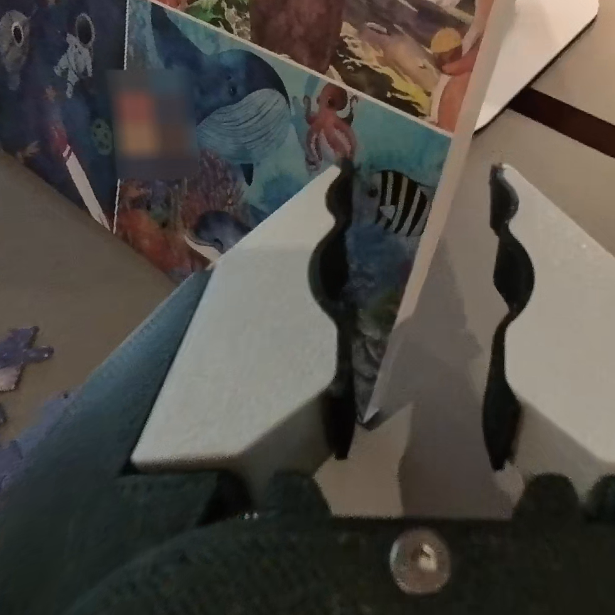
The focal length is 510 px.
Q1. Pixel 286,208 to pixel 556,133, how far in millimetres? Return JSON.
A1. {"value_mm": 187}

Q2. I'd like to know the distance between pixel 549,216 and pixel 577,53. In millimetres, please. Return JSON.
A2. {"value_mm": 224}

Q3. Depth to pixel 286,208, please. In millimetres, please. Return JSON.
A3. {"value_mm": 113}

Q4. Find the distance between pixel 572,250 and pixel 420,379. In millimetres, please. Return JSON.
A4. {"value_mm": 115}

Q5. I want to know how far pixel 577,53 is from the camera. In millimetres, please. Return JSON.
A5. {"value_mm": 249}

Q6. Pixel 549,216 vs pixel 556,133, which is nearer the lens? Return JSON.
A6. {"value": "pixel 549,216"}

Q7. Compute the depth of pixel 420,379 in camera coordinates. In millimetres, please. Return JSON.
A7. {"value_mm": 198}

